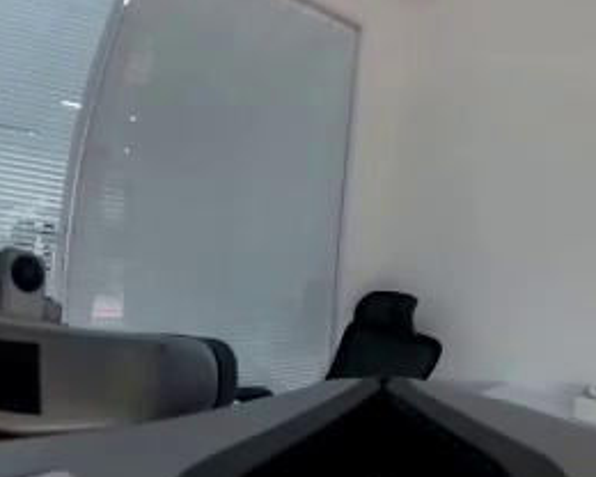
1. Which is closer to the camera if you compare pixel (120, 262) and pixel (237, 322)?
pixel (120, 262)
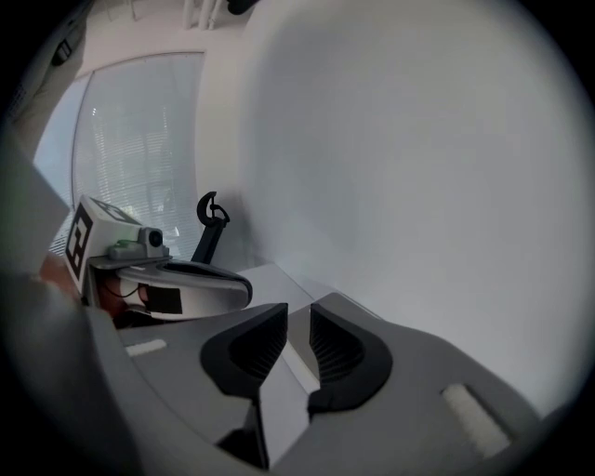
2. Which is closer to the camera if you compare pixel (191, 228) and pixel (270, 286)?
pixel (270, 286)
